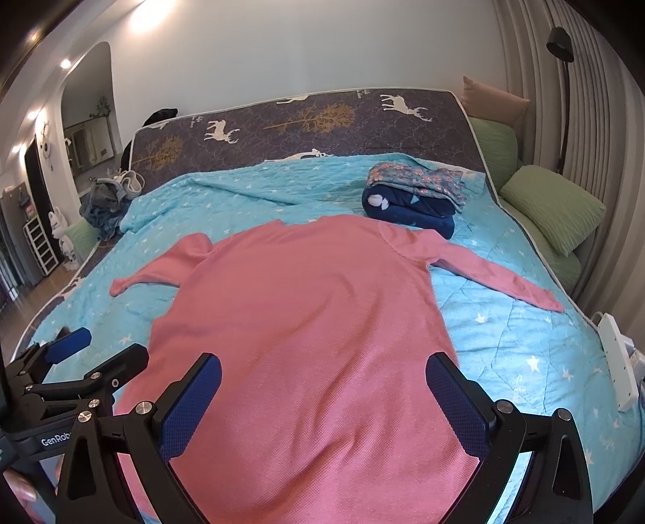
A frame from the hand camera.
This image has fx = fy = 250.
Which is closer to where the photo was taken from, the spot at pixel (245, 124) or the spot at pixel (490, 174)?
spot at pixel (490, 174)

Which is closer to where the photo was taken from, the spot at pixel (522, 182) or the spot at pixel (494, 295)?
spot at pixel (494, 295)

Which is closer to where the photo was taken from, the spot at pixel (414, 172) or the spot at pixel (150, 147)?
spot at pixel (414, 172)

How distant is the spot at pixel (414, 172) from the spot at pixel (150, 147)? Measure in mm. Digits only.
1518

